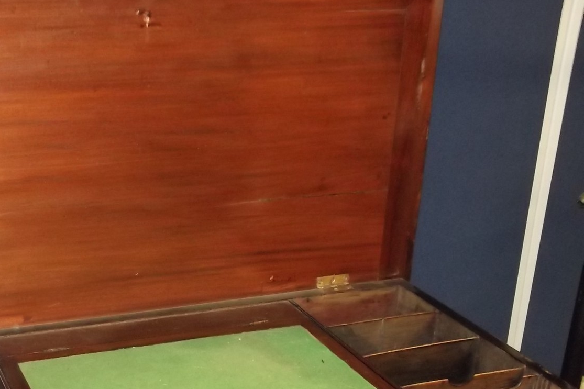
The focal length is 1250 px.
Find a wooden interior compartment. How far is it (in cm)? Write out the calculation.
Location: (450, 368)
Edges: (366, 361), (524, 369)
Apparent size = sqrt((524 - 366)^2 + (369 - 361)^2) = 158 px
True size: about 22.0 cm
Distance from the camera = focal length * true size / apparent size = 1250 * 22.0 / 158 = 174.1 cm
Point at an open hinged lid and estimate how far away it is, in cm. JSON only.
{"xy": [96, 133], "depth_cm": 167.3}
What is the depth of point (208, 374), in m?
1.631
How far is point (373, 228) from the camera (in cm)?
189.3
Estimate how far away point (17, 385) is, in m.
1.572
